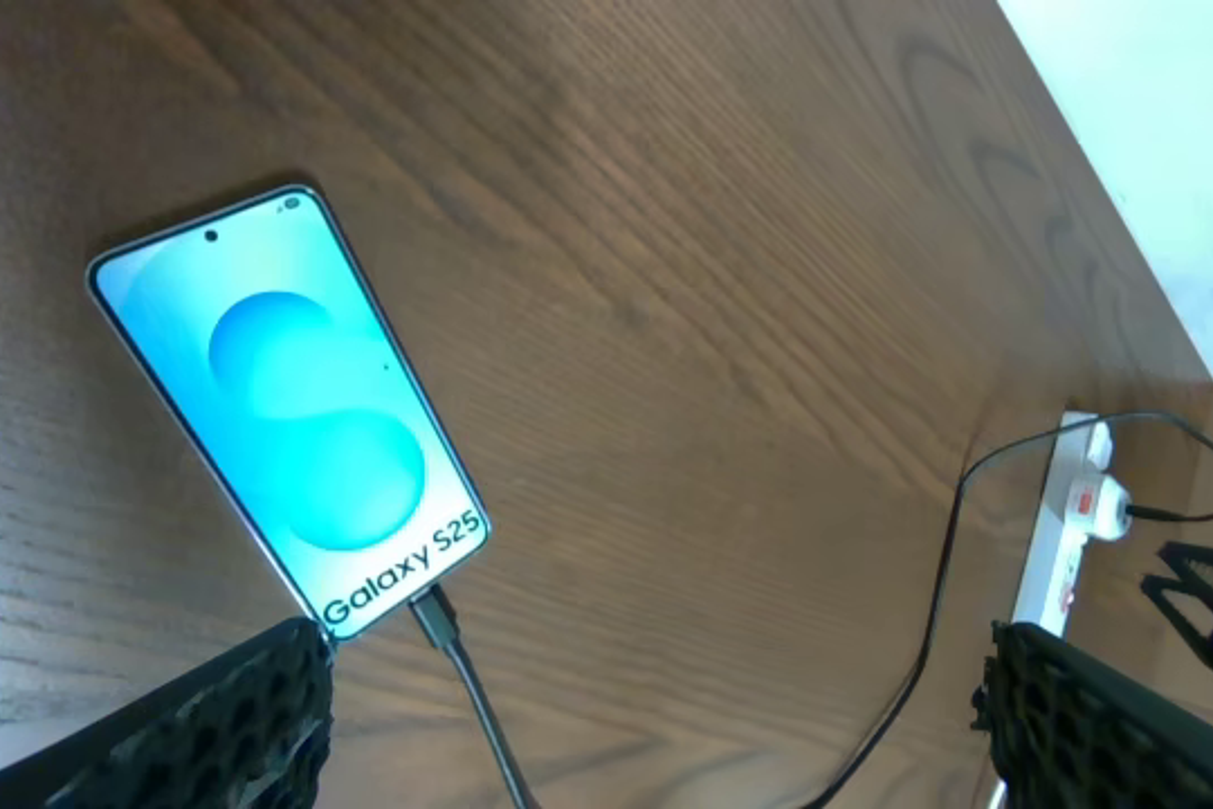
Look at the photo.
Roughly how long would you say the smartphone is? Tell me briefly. 5.7 inches or so.
